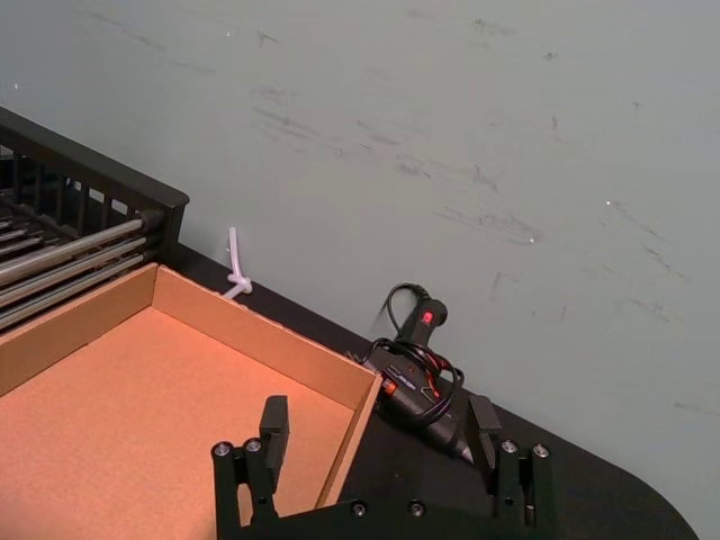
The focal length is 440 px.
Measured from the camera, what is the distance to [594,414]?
0.404 m

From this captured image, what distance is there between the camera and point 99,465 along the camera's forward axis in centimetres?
23.9

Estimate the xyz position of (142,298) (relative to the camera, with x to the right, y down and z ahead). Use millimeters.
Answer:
(-175, 18, 350)

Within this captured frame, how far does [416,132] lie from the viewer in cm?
36.8

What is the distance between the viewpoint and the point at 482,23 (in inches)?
12.99

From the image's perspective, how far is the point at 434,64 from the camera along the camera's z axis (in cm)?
34.8

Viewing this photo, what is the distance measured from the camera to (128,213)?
0.351 m

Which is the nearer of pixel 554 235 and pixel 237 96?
pixel 554 235

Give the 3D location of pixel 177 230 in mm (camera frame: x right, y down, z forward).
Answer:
(-150, -38, 358)

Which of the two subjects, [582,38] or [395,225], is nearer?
[582,38]

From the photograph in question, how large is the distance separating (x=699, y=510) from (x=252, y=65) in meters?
0.572

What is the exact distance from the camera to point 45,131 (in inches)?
14.78

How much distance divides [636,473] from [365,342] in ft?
0.927

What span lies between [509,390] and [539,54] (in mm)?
291

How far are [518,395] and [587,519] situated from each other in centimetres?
11.6

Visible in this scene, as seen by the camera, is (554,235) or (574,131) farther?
(554,235)

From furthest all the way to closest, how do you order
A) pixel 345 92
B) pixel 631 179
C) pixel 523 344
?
pixel 523 344 → pixel 345 92 → pixel 631 179

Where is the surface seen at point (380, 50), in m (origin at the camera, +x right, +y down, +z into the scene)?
(0.015, -0.183, 0.355)

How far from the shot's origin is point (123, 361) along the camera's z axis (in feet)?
1.004

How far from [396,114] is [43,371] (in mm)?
315

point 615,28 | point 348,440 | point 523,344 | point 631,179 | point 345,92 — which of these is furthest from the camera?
point 523,344

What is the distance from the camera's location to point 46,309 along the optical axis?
10.78 inches

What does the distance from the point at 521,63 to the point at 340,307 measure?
265 millimetres
